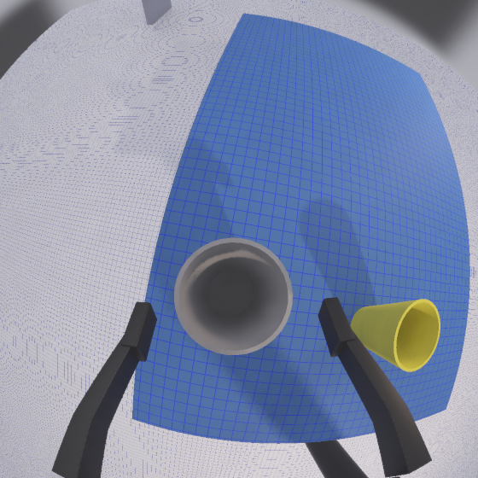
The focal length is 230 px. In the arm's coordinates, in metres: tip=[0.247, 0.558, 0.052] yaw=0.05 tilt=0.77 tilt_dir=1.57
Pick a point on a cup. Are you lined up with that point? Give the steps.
Cup: at (233, 296)
Spot straight below the gripper: (232, 302)
Error right in the picture ≈ 0.001 m
Error up in the picture ≈ 0.005 m
Picture right, in the arm's axes = (cos(yaw), sin(yaw)) = (cos(0.05), sin(0.05)) = (0.999, 0.050)
Picture up, in the arm's axes = (-sin(yaw), cos(yaw)) = (-0.050, 0.999)
Move = error right × picture right + error up × picture up = 0.001 × (0.999, 0.050) + 0.005 × (-0.050, 0.999) = (0.001, 0.005) m
Target = tip + move = (0.247, 0.558) + (0.001, 0.005) = (0.248, 0.563) m
Distance to move = √(0.001² + 0.005²) = 0.005 m
Lined up (within 0.02 m)? 0.005 < 0.02, so yes
